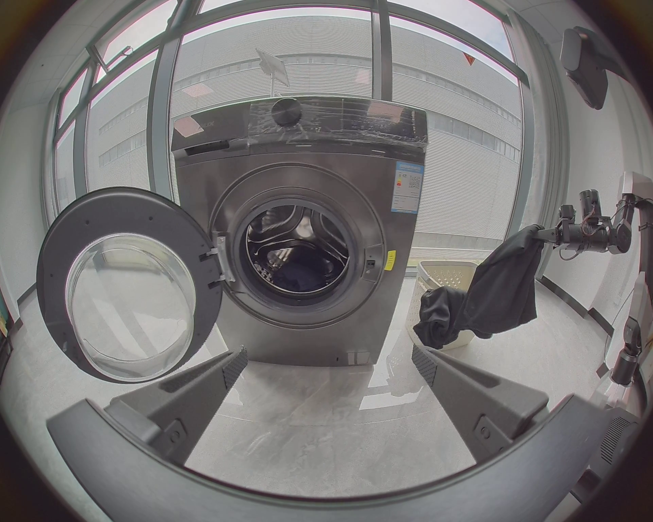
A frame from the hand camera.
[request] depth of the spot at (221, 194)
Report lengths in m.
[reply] Around 0.360 m.
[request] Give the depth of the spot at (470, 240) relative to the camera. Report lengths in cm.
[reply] It's about 130.9 cm away.
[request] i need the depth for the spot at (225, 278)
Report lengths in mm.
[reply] Looks like 441 mm.
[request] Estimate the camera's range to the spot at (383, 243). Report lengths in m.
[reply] Somewhere near 0.419 m.
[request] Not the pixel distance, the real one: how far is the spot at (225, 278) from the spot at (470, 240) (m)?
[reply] 1.793 m
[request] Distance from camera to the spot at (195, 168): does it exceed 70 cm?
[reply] nope
